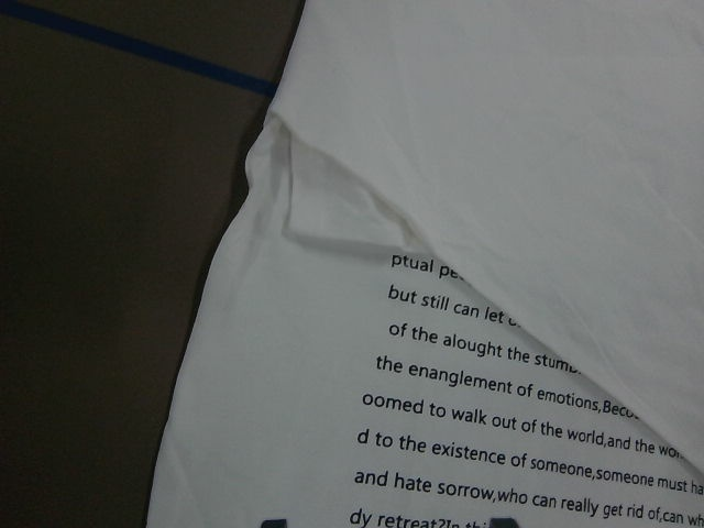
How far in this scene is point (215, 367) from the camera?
280 millimetres

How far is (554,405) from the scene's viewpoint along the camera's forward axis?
1.134 ft

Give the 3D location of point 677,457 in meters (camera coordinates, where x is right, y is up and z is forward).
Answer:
(0.237, -0.139, 0.371)

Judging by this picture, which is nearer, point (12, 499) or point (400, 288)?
point (12, 499)

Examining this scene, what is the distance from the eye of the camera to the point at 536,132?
14.68 inches

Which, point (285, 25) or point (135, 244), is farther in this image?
point (285, 25)

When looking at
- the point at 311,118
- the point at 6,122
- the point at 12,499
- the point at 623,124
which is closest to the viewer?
the point at 12,499

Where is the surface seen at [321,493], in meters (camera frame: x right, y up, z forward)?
(-0.017, -0.127, 0.288)

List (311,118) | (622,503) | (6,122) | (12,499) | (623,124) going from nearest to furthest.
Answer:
(12,499), (6,122), (311,118), (622,503), (623,124)

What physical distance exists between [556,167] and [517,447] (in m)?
0.198

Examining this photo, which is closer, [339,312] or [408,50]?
[339,312]

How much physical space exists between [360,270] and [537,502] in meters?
0.189

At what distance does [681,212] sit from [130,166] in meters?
0.404

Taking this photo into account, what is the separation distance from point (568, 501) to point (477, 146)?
0.803ft

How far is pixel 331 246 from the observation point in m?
0.311

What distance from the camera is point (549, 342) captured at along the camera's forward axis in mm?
348

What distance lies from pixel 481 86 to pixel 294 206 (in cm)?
16.7

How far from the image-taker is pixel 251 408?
0.283 meters

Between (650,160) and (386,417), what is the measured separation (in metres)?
0.294

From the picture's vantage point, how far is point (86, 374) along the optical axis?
26.1cm

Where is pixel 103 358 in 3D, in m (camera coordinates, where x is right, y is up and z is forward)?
(-0.129, -0.047, 0.264)

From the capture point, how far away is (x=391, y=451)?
11.99 inches

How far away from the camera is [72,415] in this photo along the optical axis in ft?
0.842
